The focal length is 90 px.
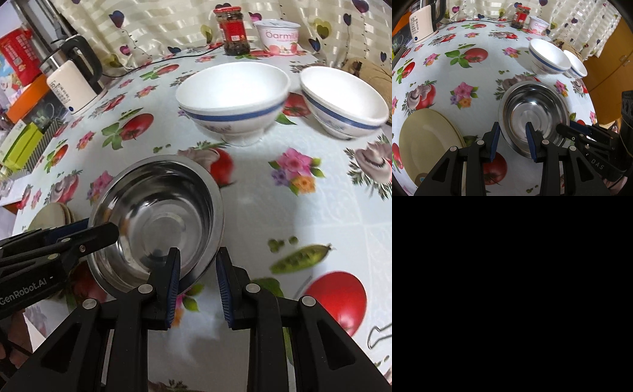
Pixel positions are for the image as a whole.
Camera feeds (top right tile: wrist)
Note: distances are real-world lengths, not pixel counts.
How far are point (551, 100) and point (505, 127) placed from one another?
0.104 m

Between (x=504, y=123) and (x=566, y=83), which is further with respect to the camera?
(x=566, y=83)

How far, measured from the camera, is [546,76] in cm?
24.0

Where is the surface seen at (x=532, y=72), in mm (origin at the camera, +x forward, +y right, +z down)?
(229, 54, -74)

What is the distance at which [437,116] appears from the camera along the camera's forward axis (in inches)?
4.06

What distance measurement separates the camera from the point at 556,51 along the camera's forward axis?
8.23 inches

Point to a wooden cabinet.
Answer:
(609, 68)

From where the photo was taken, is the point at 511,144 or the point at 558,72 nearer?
the point at 511,144

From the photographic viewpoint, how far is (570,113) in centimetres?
20.7

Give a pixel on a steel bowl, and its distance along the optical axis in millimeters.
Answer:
(535, 111), 171 millimeters

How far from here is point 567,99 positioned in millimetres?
226

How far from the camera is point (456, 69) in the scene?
17.8 centimetres

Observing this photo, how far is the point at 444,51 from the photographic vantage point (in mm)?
192

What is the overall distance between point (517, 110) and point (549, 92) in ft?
0.226

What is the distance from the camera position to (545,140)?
3.06 inches

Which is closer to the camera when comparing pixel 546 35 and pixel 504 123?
pixel 504 123

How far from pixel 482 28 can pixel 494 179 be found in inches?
19.03

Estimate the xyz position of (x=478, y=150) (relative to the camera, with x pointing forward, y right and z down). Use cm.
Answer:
(6.4, -2.8, 4.0)

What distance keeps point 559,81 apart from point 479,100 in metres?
0.228
